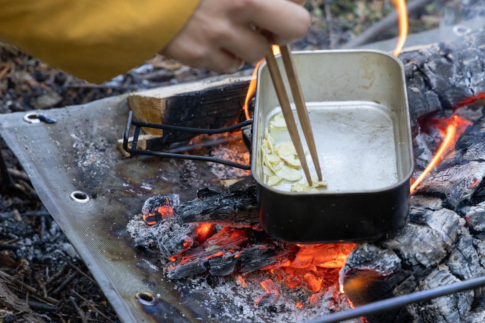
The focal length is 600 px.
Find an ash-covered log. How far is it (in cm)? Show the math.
Location: (222, 208)
Edge pixels: (173, 209), (257, 207)
Size in pixels = √((257 - 173)² + (209 - 207)²) = 84 px
Actual size ≈ 9.1 cm
Distance from the camera = focal length · actual size / size in pixels = 600 · 9.1 / 84 = 65.0 cm
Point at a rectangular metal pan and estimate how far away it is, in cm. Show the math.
Location: (342, 148)
Edge pixels: (330, 242), (353, 50)
Size in pixels = √((353 - 330)² + (242 - 50)²) = 193 px
Actual size ≈ 22.9 cm
Distance from the camera = focal length · actual size / size in pixels = 600 · 22.9 / 193 = 71.2 cm
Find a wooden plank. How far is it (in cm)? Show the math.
Location: (189, 107)
Edge pixels: (135, 118), (245, 95)
Size in pixels = √((245 - 135)² + (118 - 95)²) = 112 px
Actual size ≈ 15.5 cm
Distance from the camera = focal length · actual size / size in pixels = 600 · 15.5 / 112 = 83.0 cm
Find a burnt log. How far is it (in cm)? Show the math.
Location: (233, 254)
Edge pixels: (167, 269), (296, 245)
Size in pixels = √((296 - 167)² + (269 - 245)²) = 131 px
Actual size ≈ 14.1 cm
Distance from the camera = focal length · actual size / size in pixels = 600 · 14.1 / 131 = 64.6 cm
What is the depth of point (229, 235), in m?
0.685
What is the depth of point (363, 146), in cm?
73.7
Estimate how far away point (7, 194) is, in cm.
87.4
